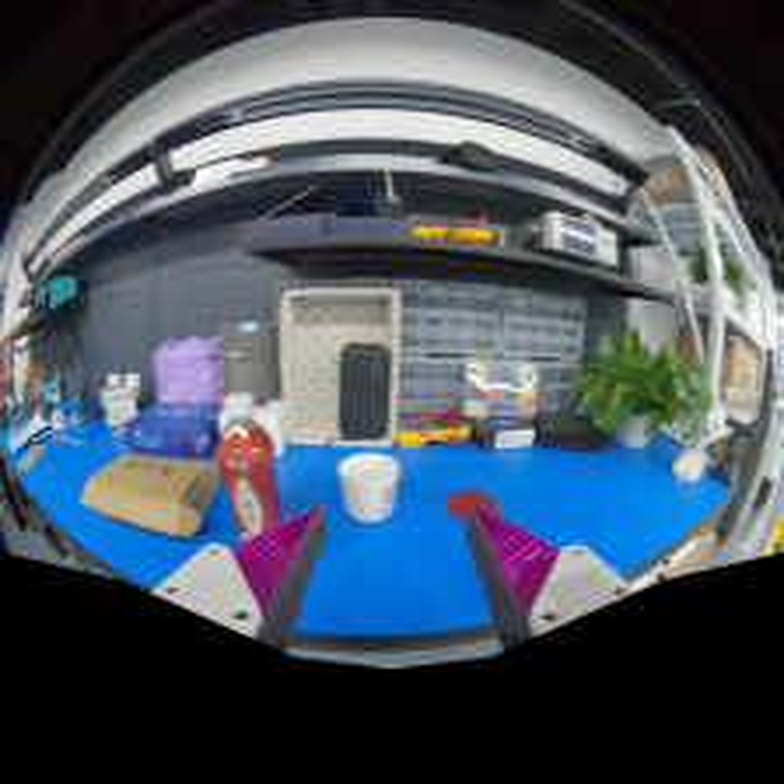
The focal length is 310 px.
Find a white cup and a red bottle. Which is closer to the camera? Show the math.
White cup: at (369, 488), depth ≈ 40.6 cm
Red bottle: at (246, 470), depth ≈ 27.6 cm
Depths: 27.6 < 40.6
Answer: red bottle
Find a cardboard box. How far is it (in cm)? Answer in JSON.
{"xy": [148, 495], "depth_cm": 31.7}
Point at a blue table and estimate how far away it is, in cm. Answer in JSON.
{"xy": [386, 579], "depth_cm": 32.3}
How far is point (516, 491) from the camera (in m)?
0.52
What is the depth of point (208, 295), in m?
0.83
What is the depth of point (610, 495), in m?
0.46
